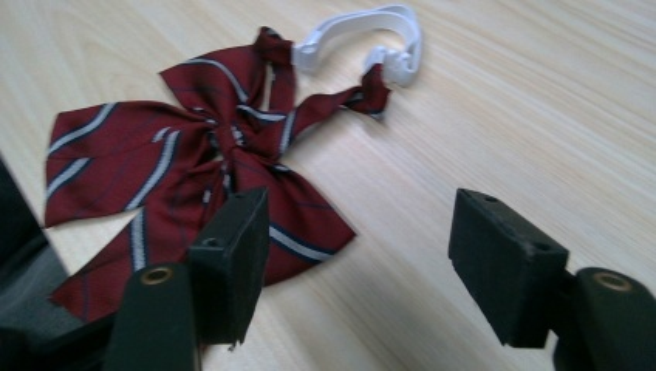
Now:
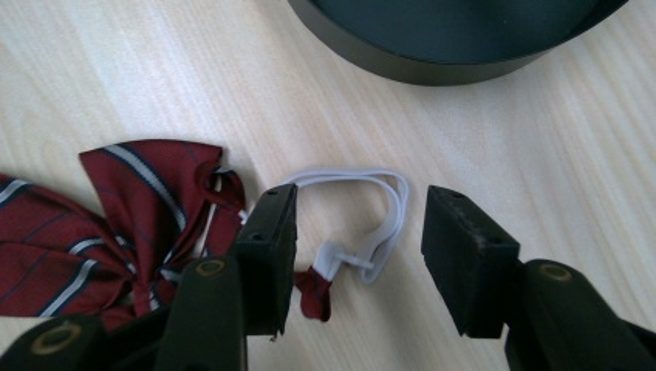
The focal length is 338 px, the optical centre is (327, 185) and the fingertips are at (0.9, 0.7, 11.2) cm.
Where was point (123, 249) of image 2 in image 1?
[201, 111]
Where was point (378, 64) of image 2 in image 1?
out of view
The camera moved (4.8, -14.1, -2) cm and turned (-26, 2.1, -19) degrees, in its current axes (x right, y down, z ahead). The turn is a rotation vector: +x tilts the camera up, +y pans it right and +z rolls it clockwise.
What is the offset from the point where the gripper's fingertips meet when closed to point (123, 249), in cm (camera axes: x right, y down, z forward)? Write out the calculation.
In image 1: (201, 111)
Lens distortion: small
Corrected for the turn = (201, 111) rotated by (26, -2.1, 19) degrees = (220, -140)
Parallax in y = -140 − 249 = -389 px
Pixels from centre = -140 − 185 = -325 px
Depth = (focal length × move down − pixels from centre × move ahead) ÷ parallax = (338 × (-14.1) − (-325) × (-2)) ÷ (-389) = (-4765.8 − 650) ÷ (-389) = -5415.8 ÷ (-389) = 13.9 cm
Right of the camera = (x − centre x) × depth ÷ focal length = (123 − 327) × 13.9 ÷ 338 = -8.4 cm
Down from the camera = (y − centre y) × depth ÷ focal length = (249 − 185) × 13.9 ÷ 338 = 2.6 cm
Offset = (right, down, depth) − fingertips = (-8.4, 2.6, 13.9) − (0.9, 0.7, 11.2) = (-9.3, 1.9, 2.7) cm
Between the fingers? no
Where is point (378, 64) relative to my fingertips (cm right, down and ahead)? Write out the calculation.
In image 1: out of view, so can't triangulate
Estimated depth ≈ 12.7 cm
Right of the camera = (x − centre x) × depth ÷ focal length = (378 − 327) × 12.7 ÷ 338 = 1.9 cm
Down from the camera = (y − centre y) × depth ÷ focal length = (64 − 185) × 12.7 ÷ 338 = -4.5 cm
Offset = (right, down, depth) − fingertips = (1.9, -4.5, 12.7) − (0.9, 0.7, 11.2) = (1.0, -5.2, 1.5) cm
Between the fingers? no
